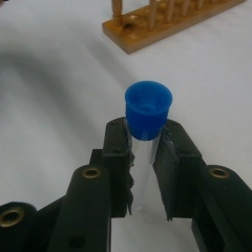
The span of the blue cap near (148, 107) from edge to edge is 1.3 cm.
Looking through the camera, the blue cap near (148, 107) is about 7.1 cm away.
